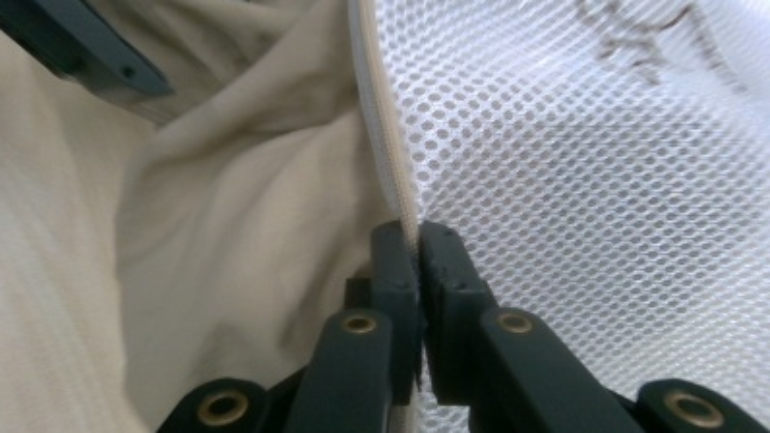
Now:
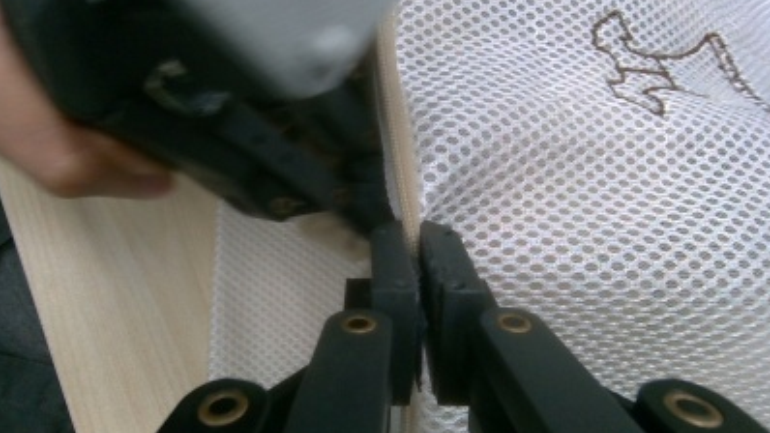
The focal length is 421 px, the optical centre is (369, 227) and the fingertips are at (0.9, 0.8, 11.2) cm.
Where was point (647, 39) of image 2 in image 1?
[634, 8]
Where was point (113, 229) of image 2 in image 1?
[4, 214]
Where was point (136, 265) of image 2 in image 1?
[34, 257]
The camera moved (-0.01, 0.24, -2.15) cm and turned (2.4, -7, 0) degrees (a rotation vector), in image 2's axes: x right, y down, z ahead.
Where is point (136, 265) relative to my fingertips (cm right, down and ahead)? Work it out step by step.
Same point in image 1: (34, 257)
Lens distortion: small
With the camera's turn undone = (34, 257) rotated by (-2.4, 7, 0) degrees = (110, 272)
Parallax in x = 110 - 136 = -26 px
Pixels from centre = 110 - 369 = -259 px
Depth = (focal length × move right - pixels from centre × move ahead) / parallax = (421 × (-0.01) - (-259) × (-2.15)) / (-26) = (-4.21 - 556.85) / (-26) = -561.06 / (-26) = 21.6 cm
Right of the camera ≈ -12.1 cm
Down from the camera ≈ 2.0 cm
Offset = (right, down, depth) - fingertips = (-12.1, 2.0, 21.6) - (0.9, 0.8, 11.2) = (-13.0, 1.2, 10.4) cm
Between the fingers? no
